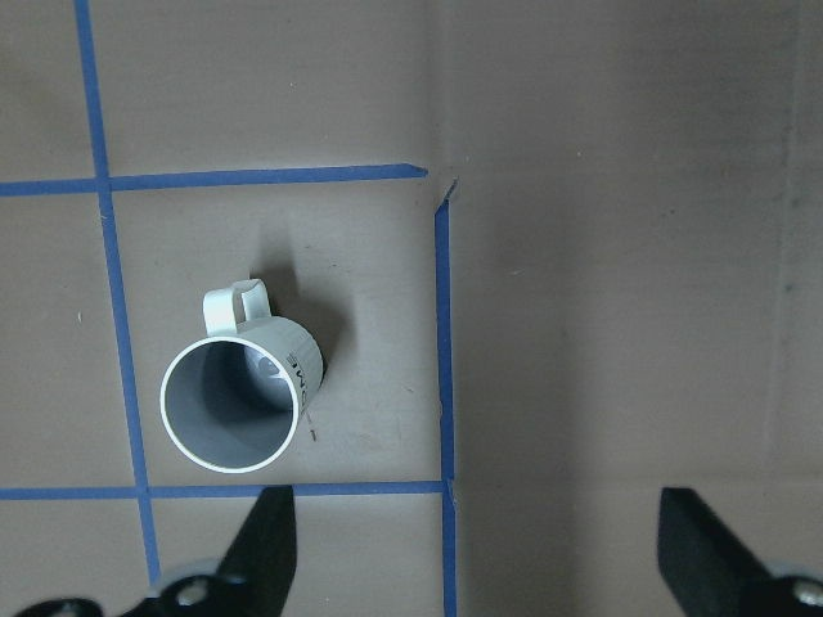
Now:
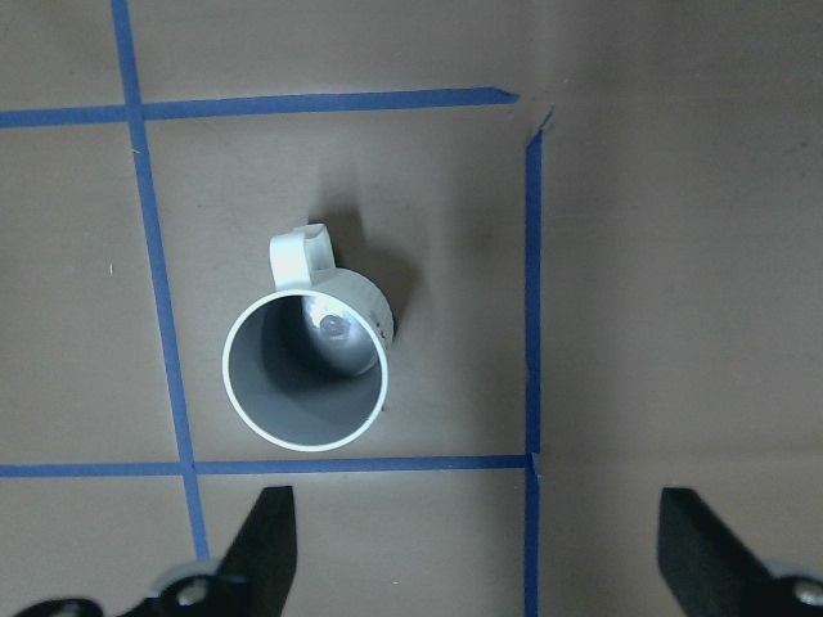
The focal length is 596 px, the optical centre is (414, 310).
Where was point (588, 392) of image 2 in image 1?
[495, 425]
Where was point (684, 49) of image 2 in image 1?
[563, 135]
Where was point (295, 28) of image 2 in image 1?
[238, 116]
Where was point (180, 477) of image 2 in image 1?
[136, 500]
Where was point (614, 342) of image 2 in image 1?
[515, 381]
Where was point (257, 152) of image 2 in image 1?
[206, 217]
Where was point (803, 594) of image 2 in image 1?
on the gripper
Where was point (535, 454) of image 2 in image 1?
[450, 480]
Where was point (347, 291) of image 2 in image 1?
[272, 336]
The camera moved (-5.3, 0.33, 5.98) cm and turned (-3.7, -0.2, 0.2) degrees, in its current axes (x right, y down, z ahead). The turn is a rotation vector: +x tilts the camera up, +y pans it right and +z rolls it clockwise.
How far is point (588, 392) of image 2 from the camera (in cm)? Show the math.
Same point in image 1: (495, 425)
Lens distortion: small
Without the rotation = (495, 425) rotated by (3.7, 0.2, -0.2) degrees = (497, 385)
Shift in x = 497 - 588 = -91 px
Pixels from centre = 497 - 414 = 83 px
Depth = (focal length · move right - pixels from centre · move ahead) / shift = (596 · (-5.3) - 83 · 5.98) / (-91) = (-3158.8 - 496.34) / (-91) = -3655.14 / (-91) = 40.2 cm
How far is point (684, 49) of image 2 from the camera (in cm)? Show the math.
Same point in image 1: (563, 135)
Lens distortion: small
Without the rotation = (563, 135) rotated by (3.7, 0.2, -0.2) degrees = (568, 92)
Shift in x = 568 - 684 = -116 px
Pixels from centre = 568 - 414 = 154 px
Depth = (focal length · move right - pixels from centre · move ahead) / shift = (596 · (-5.3) - 154 · 5.98) / (-116) = (-3158.8 - 920.92) / (-116) = -4079.72 / (-116) = 35.2 cm
